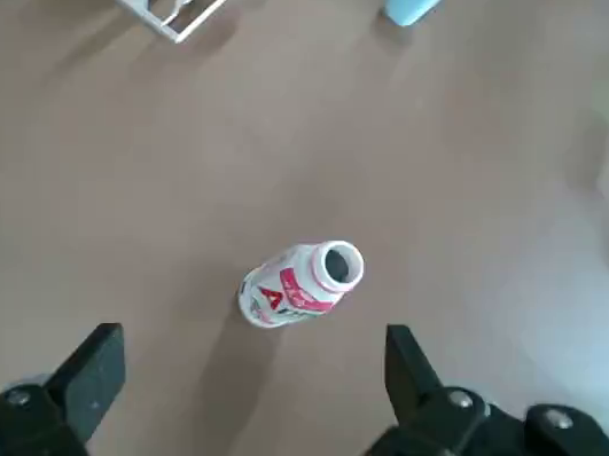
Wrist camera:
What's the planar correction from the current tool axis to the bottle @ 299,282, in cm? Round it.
right by 2; down by 5

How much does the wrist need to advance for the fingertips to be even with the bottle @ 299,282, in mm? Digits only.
192

